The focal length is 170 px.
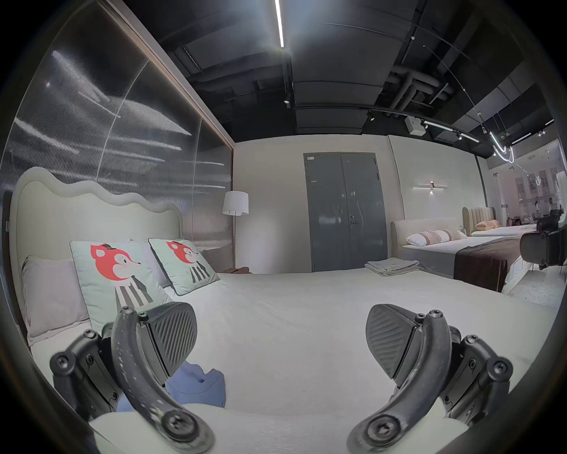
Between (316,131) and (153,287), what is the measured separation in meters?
3.365

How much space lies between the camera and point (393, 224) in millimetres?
2610

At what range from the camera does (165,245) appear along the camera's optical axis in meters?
0.872

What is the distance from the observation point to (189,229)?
1.704 meters

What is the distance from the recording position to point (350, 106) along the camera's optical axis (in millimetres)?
2096

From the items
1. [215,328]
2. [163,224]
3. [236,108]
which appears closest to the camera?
[215,328]

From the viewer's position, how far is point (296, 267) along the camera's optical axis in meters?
2.826

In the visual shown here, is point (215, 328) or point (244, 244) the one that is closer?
point (215, 328)

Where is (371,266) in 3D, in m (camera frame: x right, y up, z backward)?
(0.657, -0.304, -1.137)

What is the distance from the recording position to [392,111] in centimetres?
203.5

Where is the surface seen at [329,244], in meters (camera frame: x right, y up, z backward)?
(0.785, -0.306, -2.808)

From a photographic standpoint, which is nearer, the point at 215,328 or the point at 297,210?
the point at 215,328

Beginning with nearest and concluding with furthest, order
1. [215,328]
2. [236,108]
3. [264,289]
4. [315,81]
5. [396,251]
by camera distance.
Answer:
[215,328] < [264,289] < [315,81] < [396,251] < [236,108]

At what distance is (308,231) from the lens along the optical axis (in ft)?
9.362

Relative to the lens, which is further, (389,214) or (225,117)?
(225,117)

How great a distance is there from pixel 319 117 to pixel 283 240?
2250mm

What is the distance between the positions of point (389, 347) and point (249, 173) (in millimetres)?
3238

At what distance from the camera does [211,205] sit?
225.5cm

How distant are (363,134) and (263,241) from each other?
2944mm

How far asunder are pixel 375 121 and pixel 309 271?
3467mm

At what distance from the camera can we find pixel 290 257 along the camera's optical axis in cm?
284.7

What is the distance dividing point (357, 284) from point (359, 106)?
267.7 centimetres

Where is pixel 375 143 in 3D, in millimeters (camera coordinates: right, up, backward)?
(1881, 1709, -2840)
